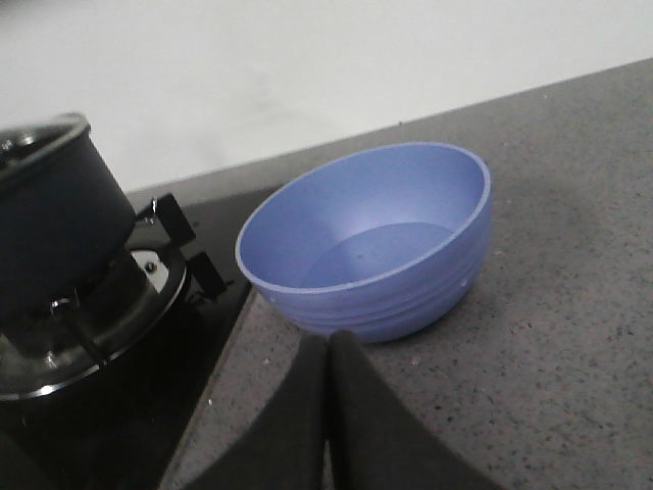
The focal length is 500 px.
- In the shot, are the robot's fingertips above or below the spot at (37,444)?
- above
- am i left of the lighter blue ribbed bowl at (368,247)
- yes
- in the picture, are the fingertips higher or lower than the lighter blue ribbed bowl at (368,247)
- lower
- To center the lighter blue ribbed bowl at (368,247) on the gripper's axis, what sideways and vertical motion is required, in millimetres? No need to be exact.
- 29 mm right, 60 mm down
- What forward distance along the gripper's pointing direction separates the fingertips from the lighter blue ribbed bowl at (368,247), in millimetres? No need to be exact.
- 224 mm
